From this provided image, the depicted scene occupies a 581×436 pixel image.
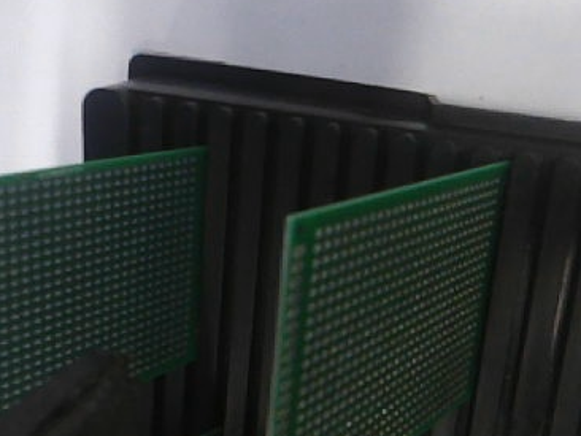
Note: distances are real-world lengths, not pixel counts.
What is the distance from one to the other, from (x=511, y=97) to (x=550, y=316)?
0.202 feet

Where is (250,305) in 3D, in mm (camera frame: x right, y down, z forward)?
(-10, 23, 204)

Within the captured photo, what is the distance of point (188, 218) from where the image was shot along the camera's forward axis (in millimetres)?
199

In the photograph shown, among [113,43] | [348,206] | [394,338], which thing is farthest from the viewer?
[113,43]

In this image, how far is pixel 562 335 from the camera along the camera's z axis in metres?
0.178

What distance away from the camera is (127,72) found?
243 mm

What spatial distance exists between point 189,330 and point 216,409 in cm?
2.5

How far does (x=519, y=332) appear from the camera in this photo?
0.183 metres

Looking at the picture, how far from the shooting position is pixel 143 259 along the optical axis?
19.1cm

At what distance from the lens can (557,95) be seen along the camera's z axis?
0.658 feet

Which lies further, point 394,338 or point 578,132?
point 578,132

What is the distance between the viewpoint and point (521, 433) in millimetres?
185

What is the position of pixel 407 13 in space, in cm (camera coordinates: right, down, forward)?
(3.2, -5.6, 21.1)

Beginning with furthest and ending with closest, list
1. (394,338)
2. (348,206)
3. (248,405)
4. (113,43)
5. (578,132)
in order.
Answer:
(113,43) → (248,405) → (578,132) → (394,338) → (348,206)

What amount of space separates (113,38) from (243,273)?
9.0 centimetres

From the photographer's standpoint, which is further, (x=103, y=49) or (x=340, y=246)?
(x=103, y=49)

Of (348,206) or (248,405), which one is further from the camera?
(248,405)

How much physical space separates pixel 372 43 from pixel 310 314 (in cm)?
11.2

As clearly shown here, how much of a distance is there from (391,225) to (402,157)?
47mm

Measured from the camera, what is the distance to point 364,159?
0.187m

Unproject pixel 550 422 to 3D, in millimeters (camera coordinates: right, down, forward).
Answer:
(62, 49, 183)

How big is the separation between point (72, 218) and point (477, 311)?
0.094 metres

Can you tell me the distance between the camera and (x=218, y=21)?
23.0cm
